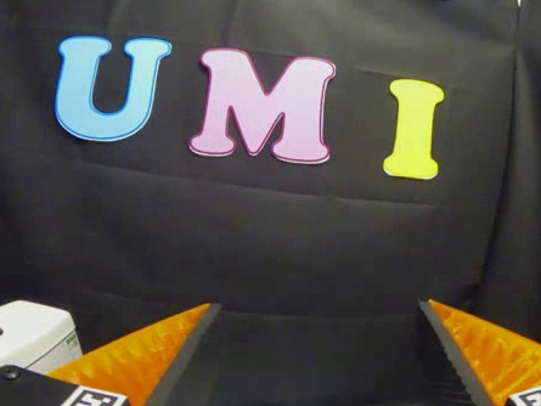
Q: 0.43 m: is the spot at (x=410, y=38) farther than that from the camera?
A: Yes.
Q: What's the range from the camera to the spot at (x=291, y=35) (m)? Digits only.
A: 0.998
Q: At what distance from the camera does the spot at (x=478, y=282) appear (m)? Digits only.
A: 1.097
Q: At what distance from the camera does the spot at (x=187, y=153) appear (m)? Digits only.
A: 0.988
Q: Need depth of the spot at (x=484, y=26) from the camera. (in m) Digits only.
A: 1.026
